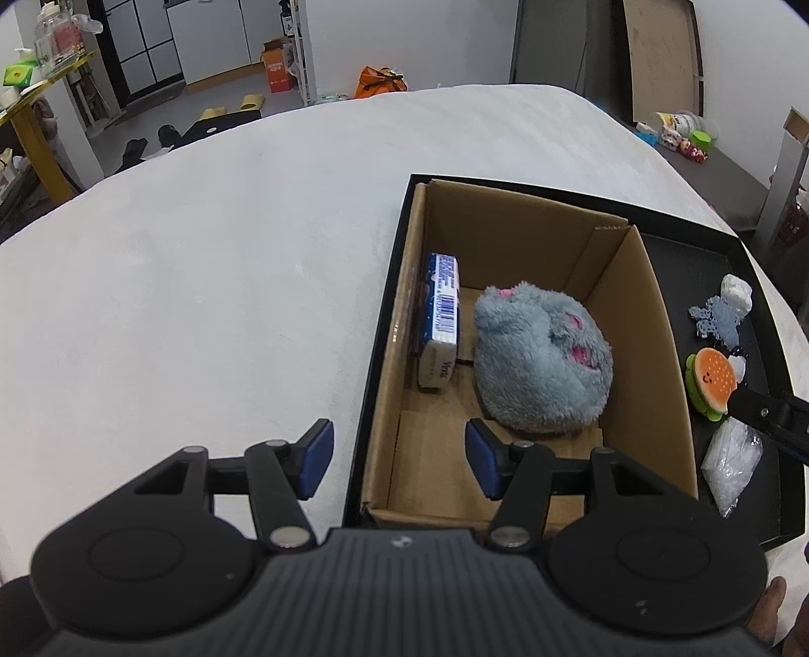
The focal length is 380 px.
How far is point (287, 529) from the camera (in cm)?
6.2
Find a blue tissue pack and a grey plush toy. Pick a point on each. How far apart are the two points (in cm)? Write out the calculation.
Blue tissue pack: pixel (439, 313), depth ≈ 19.3 cm
Grey plush toy: pixel (543, 359), depth ≈ 17.4 cm
Gap across the image ≈ 5.5 cm
Depth gap = 19.3 − 17.4 = 1.9 cm
Total distance = √(gap across the image² + depth gap²) = √(5.5² + 1.9²) = 5.8 cm
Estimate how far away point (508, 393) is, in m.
0.189
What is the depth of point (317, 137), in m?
0.431
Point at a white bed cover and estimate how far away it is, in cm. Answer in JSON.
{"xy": [200, 299], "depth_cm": 28.7}
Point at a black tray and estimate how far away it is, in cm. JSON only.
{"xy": [692, 256], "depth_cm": 30.1}
